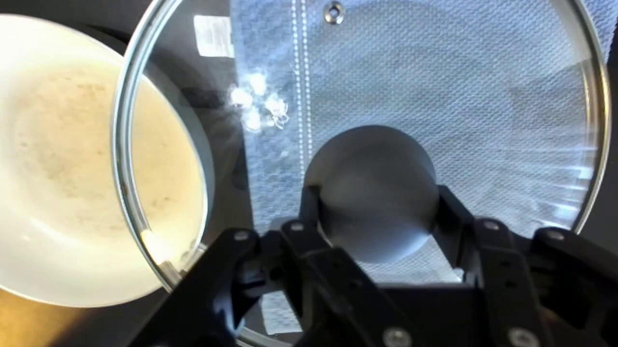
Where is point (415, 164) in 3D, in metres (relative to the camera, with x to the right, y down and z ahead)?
(0.045, -0.005, 0.151)

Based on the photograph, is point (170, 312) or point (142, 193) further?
point (142, 193)

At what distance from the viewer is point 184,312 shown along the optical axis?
0.084 m

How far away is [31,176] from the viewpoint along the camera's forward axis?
0.374 metres

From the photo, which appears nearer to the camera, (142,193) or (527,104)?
(527,104)

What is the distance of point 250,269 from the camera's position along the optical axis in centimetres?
10.9

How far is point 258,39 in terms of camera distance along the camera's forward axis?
0.324 m

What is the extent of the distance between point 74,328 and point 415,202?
49.5 cm

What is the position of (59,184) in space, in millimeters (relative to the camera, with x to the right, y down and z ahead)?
(-270, 11, 380)

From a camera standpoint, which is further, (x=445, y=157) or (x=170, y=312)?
(x=445, y=157)

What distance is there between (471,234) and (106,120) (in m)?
0.356

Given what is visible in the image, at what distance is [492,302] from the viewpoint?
80 mm

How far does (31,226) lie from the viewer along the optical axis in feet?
1.260

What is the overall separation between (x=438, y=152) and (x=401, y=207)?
0.234 meters

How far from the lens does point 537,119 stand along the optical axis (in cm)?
34.7

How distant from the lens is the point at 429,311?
0.087 m

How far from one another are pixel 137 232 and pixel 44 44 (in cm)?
22.5

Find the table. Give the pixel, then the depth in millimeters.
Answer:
(26, 321), 447 millimeters
